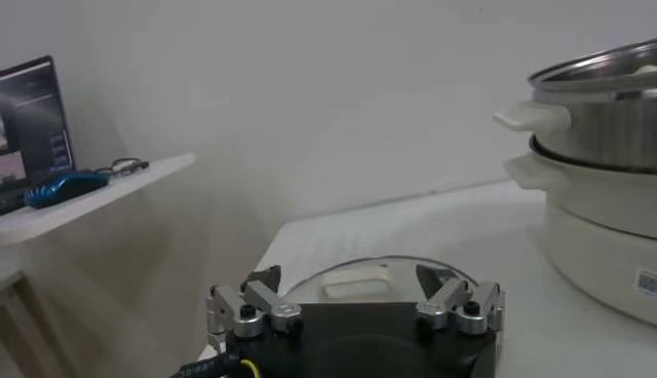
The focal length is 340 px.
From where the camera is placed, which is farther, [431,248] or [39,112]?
[39,112]

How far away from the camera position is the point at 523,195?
59.6 cm

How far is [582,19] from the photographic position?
57.5 centimetres

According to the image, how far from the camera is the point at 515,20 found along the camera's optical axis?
23.23 inches

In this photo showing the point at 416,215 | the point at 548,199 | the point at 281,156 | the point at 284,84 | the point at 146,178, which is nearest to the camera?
the point at 548,199

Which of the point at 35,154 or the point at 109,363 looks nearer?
the point at 35,154

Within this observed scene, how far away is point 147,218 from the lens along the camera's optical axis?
840 mm

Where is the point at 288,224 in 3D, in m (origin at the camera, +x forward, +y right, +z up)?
(0.753, -0.095, -0.072)

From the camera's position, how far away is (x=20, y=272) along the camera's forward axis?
0.964 metres

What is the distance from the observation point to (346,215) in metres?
0.716

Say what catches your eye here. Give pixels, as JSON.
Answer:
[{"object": "glass lid", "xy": [370, 270]}]

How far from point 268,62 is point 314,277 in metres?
0.437

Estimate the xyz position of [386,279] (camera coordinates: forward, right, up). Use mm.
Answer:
(348, 56, -90)

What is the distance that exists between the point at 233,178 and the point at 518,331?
62.5cm

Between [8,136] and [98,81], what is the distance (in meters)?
0.210

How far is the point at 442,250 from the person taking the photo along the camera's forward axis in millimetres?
495

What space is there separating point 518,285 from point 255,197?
0.562 m

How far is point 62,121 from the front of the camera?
0.679m
